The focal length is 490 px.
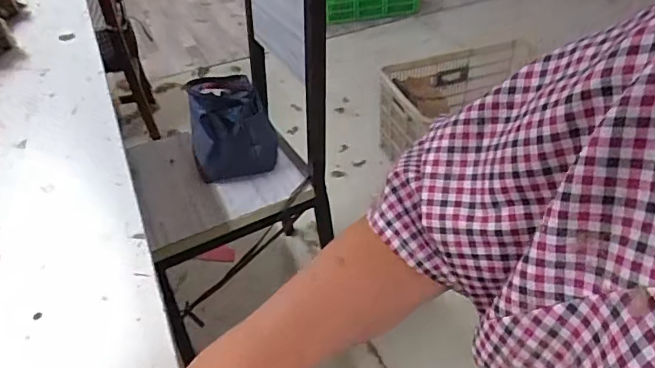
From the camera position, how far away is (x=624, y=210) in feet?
0.747

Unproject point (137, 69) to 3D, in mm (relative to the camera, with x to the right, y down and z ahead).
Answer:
(-671, -406, 1741)

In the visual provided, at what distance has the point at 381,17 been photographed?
8.210ft

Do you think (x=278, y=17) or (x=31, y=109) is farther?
(x=278, y=17)

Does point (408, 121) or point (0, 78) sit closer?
point (0, 78)

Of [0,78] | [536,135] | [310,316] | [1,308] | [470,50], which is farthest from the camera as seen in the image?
[470,50]

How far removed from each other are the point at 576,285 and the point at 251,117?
818mm

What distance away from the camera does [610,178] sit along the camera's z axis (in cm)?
22.9

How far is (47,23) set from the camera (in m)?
0.969

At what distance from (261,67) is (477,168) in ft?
2.912

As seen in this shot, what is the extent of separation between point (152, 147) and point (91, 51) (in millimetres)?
326

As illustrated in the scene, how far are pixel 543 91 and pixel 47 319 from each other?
1.399ft

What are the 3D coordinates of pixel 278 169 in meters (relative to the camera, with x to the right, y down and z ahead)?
(-0.103, -0.031, 1.028)

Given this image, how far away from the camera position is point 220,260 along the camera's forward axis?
1.368 metres

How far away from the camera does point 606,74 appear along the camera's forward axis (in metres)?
0.236

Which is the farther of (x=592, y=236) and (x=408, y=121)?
(x=408, y=121)

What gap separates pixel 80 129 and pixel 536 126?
2.015ft

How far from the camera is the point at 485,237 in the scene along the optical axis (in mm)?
310

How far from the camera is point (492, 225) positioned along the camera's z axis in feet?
1.004

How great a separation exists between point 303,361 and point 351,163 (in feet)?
4.484

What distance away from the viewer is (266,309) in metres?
0.339

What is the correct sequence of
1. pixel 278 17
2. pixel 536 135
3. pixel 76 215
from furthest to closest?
pixel 278 17
pixel 76 215
pixel 536 135

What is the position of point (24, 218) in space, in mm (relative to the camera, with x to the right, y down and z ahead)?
(-325, 37, 526)
